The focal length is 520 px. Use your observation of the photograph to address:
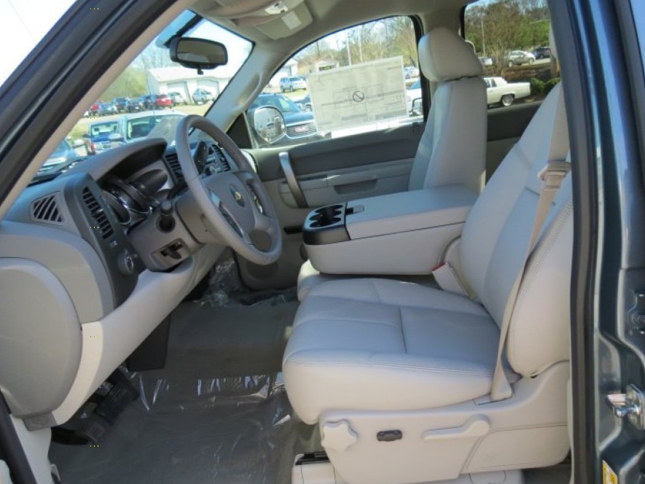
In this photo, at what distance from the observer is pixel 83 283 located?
1205 mm

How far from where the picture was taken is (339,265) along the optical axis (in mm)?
1941

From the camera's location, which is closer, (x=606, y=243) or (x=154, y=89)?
(x=606, y=243)

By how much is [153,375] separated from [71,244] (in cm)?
97

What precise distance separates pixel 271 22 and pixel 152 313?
1431mm

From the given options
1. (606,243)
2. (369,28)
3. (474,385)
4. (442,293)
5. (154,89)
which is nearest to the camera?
(606,243)

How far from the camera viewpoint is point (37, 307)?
114cm

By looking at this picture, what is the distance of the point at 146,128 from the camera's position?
2.12m

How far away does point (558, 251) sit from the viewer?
1062 millimetres

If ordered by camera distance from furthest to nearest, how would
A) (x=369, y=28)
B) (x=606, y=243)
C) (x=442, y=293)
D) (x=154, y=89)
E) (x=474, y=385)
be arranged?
(x=369, y=28) → (x=154, y=89) → (x=442, y=293) → (x=474, y=385) → (x=606, y=243)

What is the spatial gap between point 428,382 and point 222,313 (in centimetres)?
133

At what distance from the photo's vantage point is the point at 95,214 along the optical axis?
1.32 meters

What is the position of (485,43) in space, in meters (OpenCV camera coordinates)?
(0.86, -1.05, 2.80)

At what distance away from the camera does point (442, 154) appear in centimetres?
225

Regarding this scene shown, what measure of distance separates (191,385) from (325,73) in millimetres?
1651

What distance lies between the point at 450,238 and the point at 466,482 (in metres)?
0.83

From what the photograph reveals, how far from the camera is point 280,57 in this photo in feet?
8.54

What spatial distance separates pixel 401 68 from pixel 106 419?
2.14 meters

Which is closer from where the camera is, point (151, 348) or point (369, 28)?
point (151, 348)

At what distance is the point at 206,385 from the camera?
2000 millimetres

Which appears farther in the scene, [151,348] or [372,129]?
[372,129]

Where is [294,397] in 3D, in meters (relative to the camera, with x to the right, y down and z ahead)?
(-0.07, 0.38, 1.27)

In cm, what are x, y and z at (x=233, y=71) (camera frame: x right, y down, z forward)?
(-43, -83, 256)
